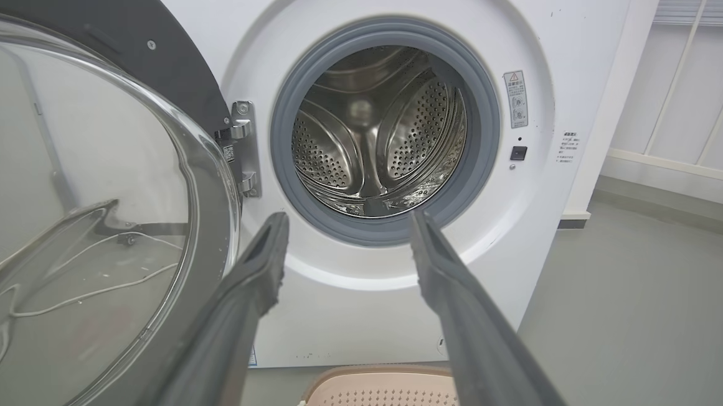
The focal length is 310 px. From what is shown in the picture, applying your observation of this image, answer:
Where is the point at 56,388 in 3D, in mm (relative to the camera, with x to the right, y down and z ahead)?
(-248, 152, 230)

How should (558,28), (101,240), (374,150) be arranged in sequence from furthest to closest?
(374,150), (558,28), (101,240)

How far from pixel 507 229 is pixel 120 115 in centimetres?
53.1

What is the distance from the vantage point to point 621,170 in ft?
5.532

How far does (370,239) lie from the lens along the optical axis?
524 mm

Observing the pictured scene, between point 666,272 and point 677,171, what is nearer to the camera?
point 666,272

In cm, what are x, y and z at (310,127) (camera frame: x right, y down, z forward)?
(-13.4, -19.7, 80.0)

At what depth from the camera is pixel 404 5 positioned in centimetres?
37.4

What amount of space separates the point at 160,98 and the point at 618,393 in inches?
36.97

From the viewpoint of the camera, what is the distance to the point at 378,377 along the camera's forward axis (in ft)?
1.676

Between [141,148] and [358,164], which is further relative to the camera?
[358,164]

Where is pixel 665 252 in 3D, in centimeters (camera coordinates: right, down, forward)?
(111.3, 18.3, 109.9)

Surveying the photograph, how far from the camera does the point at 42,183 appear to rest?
0.202 meters

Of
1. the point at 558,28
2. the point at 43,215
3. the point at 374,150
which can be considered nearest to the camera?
the point at 43,215

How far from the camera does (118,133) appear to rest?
0.240 metres

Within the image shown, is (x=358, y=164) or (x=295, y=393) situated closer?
(x=295, y=393)

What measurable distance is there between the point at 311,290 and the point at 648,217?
160.2cm

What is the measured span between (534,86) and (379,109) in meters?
0.428

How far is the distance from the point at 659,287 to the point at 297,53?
1.229 metres

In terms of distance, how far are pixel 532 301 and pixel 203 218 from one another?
0.887m

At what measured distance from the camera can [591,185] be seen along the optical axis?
1.243 meters

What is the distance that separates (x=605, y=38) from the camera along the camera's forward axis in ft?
1.295

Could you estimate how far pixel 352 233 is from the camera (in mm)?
518
